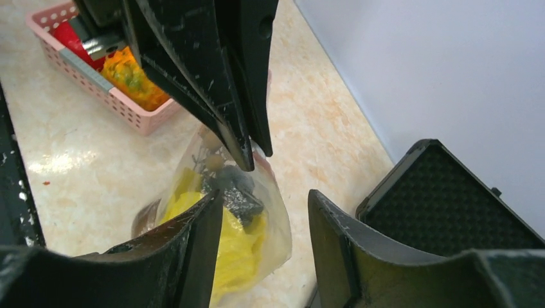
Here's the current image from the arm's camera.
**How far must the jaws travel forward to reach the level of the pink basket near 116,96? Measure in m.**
0.223 meters

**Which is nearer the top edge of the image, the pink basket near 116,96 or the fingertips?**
the pink basket near 116,96

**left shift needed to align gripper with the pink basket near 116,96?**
yes

